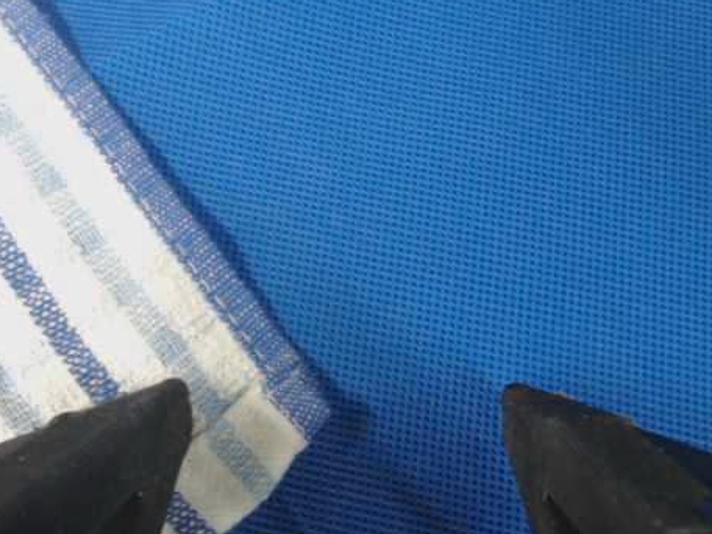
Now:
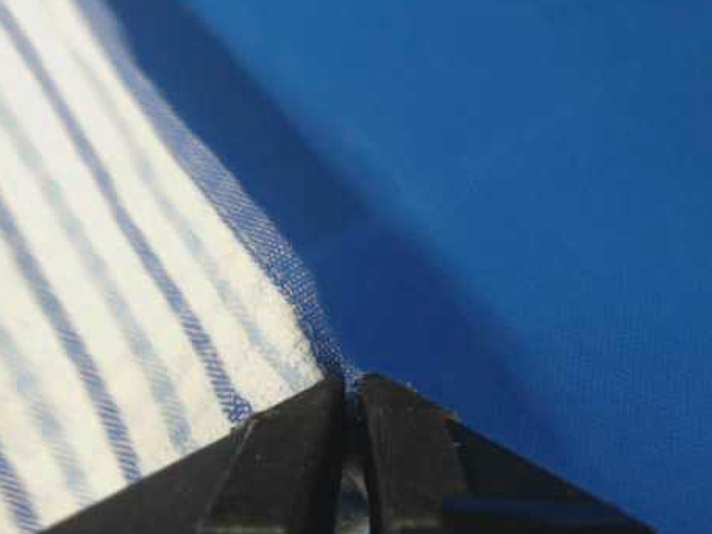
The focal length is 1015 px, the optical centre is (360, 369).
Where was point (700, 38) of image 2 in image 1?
out of view
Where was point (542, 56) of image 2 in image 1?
out of view
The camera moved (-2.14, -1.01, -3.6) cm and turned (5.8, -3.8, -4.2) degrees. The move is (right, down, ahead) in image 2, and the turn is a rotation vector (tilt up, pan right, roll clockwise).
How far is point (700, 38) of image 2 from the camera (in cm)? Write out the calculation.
Match in image 1: out of view, so can't triangulate
Estimated depth ≈ 25.0 cm
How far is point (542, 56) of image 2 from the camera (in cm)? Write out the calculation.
Match in image 1: out of view, so can't triangulate
Estimated depth ≈ 24.9 cm
